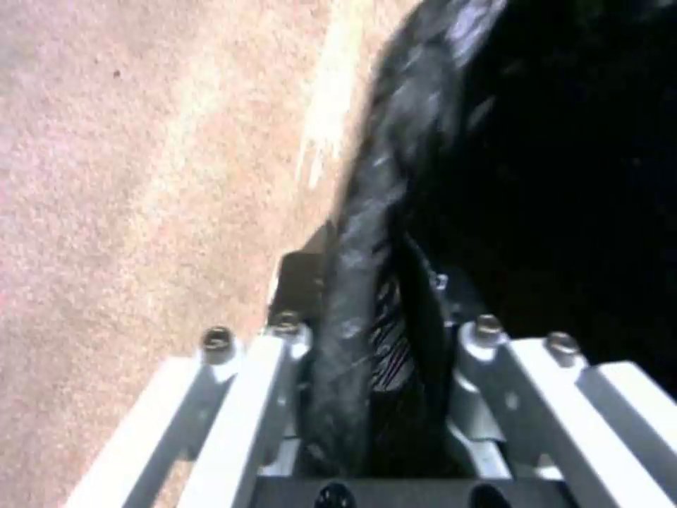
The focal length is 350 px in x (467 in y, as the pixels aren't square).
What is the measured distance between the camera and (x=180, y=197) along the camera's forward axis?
0.359 meters

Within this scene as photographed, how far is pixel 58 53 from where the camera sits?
13.27 inches

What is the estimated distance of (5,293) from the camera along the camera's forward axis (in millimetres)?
308

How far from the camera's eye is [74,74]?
0.336m
